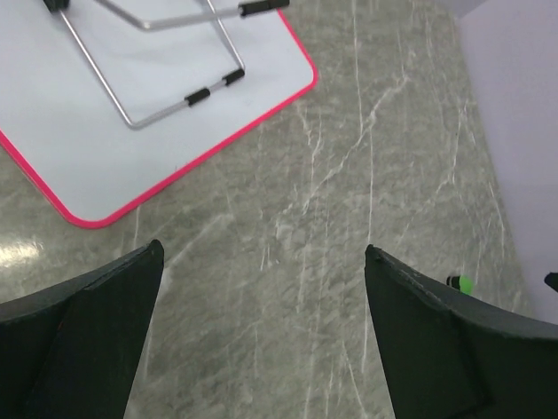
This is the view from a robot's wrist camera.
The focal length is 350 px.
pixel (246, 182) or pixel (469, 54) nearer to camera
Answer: Pixel (246, 182) is closer to the camera.
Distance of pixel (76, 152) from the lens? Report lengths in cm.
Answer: 28.1 centimeters or so.
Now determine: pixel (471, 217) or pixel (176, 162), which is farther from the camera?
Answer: pixel (471, 217)
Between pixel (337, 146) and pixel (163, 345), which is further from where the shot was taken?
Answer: The farther one is pixel (337, 146).
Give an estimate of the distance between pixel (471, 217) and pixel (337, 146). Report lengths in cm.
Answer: Roughly 33.7 centimeters.
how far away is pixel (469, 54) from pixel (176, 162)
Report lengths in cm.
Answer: Around 77.1 centimeters, point to point.
